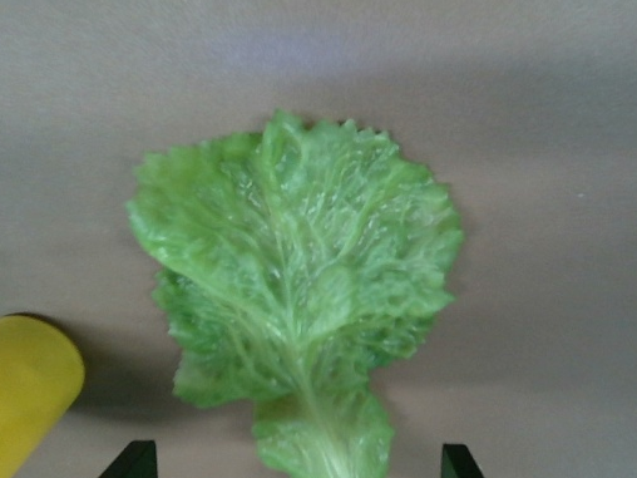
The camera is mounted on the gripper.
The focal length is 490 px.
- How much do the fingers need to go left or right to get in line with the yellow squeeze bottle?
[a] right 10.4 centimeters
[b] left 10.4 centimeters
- [b]
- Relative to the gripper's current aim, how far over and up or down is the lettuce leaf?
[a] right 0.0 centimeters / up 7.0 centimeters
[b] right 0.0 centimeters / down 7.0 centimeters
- [a]
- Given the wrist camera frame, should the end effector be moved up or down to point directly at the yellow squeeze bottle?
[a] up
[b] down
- [a]
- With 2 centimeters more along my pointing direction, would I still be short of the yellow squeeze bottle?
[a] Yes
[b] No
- [b]
